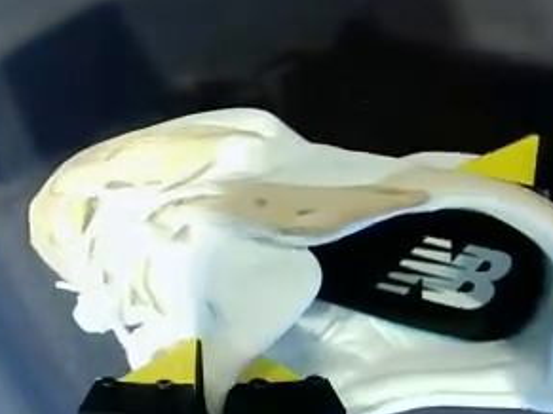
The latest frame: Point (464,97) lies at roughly 18.4 cm from the camera.
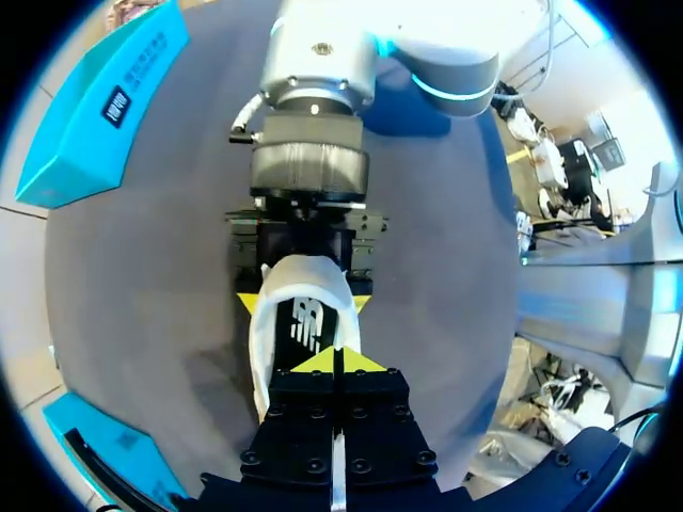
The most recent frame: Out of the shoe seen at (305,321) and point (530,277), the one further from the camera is point (530,277).
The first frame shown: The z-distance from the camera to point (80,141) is 24.1 cm.
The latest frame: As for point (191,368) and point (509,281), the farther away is point (509,281).
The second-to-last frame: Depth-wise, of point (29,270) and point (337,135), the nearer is point (337,135).
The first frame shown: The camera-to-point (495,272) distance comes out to 16.0 cm.
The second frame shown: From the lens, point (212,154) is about 22.5 cm away.
